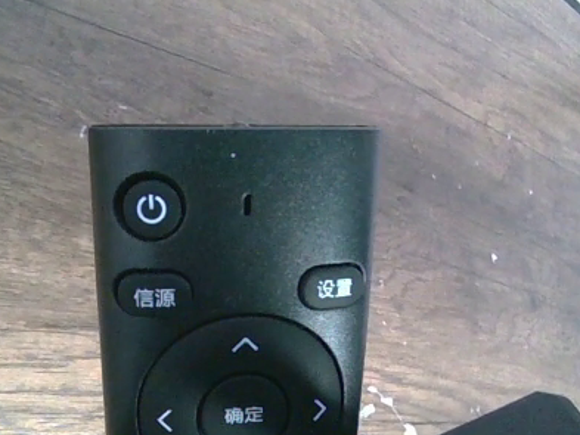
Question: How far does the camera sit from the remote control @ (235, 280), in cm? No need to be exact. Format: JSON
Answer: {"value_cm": 8}

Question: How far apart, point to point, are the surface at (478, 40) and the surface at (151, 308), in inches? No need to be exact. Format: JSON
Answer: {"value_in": 19}

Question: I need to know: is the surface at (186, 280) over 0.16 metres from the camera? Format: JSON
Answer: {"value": false}

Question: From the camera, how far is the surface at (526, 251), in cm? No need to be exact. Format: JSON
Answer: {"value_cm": 51}

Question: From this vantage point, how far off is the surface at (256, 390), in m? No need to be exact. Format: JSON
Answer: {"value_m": 0.08}

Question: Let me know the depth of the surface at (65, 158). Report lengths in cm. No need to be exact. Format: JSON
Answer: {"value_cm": 24}

